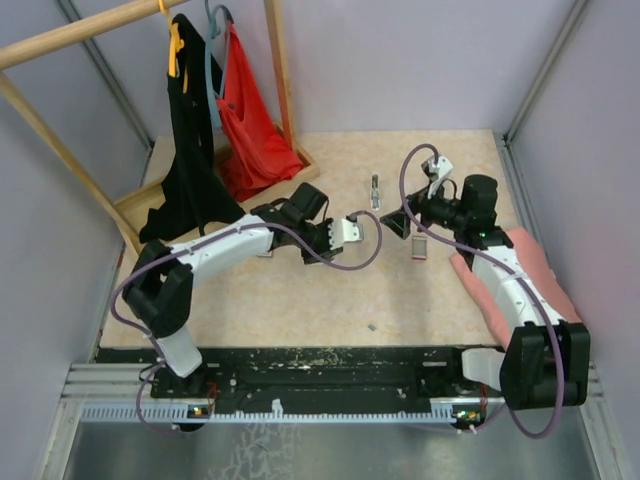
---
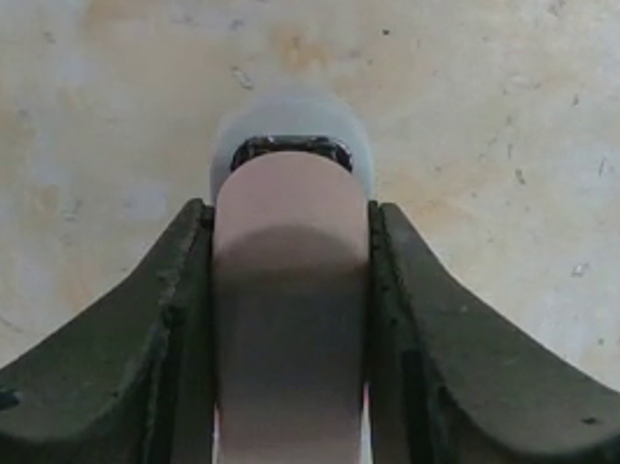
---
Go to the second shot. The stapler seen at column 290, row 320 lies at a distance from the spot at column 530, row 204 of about 5 in.
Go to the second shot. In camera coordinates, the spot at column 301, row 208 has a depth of 5 in.
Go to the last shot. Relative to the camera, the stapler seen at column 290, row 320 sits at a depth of 5 in.
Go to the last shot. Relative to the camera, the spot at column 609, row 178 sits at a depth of 9 in.
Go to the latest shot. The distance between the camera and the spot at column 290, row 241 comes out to 5 in.
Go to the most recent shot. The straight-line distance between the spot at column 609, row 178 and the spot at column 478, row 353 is 6 in.
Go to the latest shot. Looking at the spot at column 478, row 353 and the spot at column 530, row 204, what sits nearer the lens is the spot at column 478, row 353.
